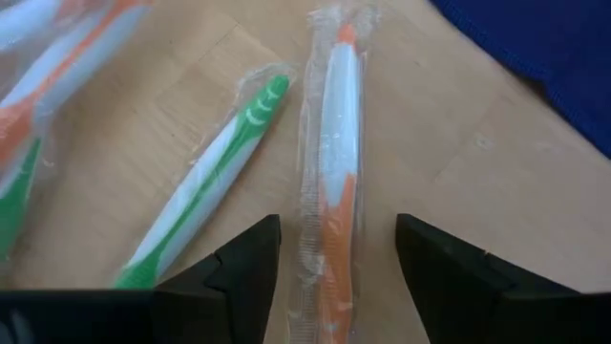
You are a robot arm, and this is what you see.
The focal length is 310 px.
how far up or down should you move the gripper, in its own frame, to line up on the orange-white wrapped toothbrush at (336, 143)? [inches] Up 1.1 inches
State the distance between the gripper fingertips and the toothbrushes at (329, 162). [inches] About 0.9 inches
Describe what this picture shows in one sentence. A black gripper is positioned over a light wooden surface where slim orange-and-white and green-and-white items that look like toothbrushes lie in clear plastic wrappers, with a dark blue item in the top right corner.
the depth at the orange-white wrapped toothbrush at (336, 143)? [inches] About 4.2 inches
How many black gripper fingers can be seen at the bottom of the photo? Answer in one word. Two
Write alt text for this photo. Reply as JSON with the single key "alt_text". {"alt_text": "Gripper's view of plastic-wrapped items resembling toothbrushes, in orange, green and white, on a light wooden surface"}
